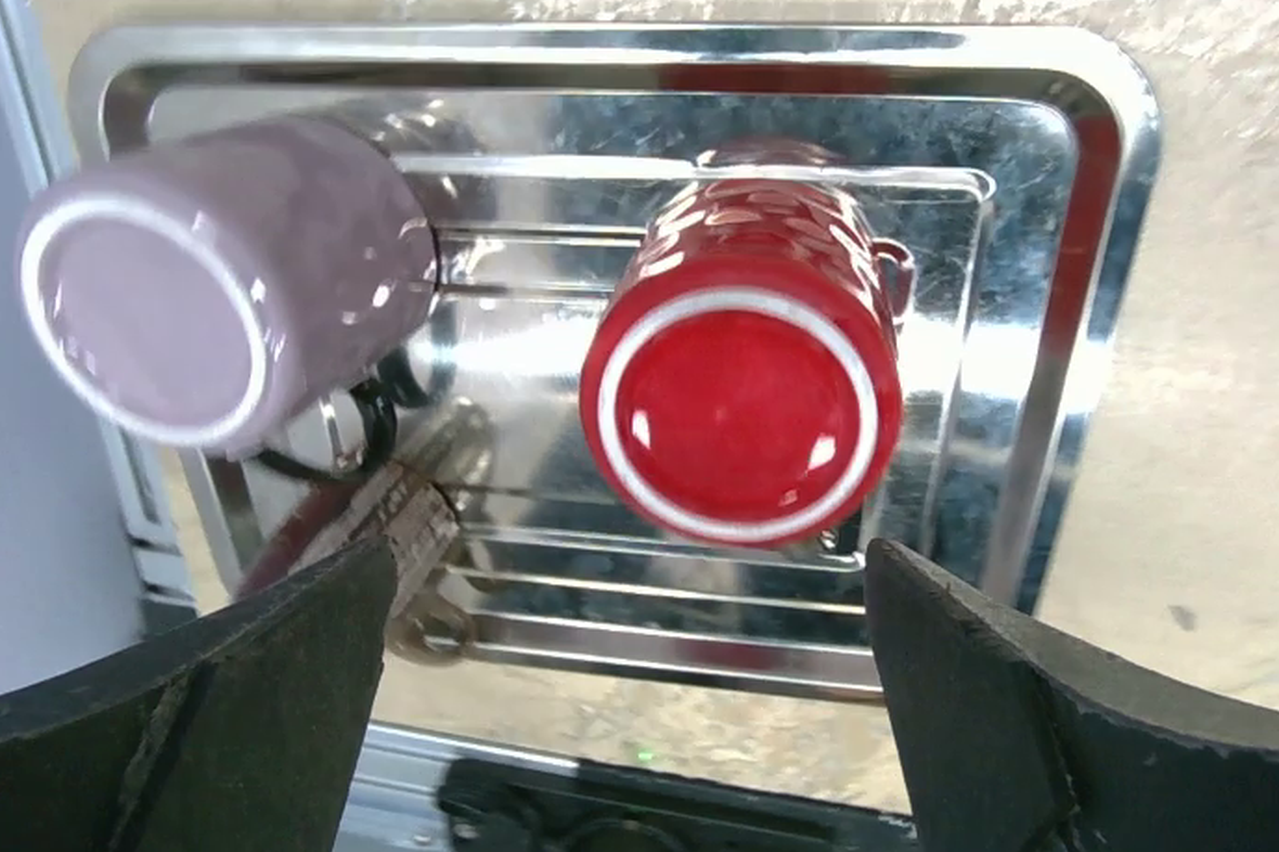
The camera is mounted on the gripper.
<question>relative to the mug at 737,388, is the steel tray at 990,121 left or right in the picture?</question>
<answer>right</answer>
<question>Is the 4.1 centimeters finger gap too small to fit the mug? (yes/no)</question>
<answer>Yes.</answer>
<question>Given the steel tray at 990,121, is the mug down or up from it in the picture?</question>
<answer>down</answer>
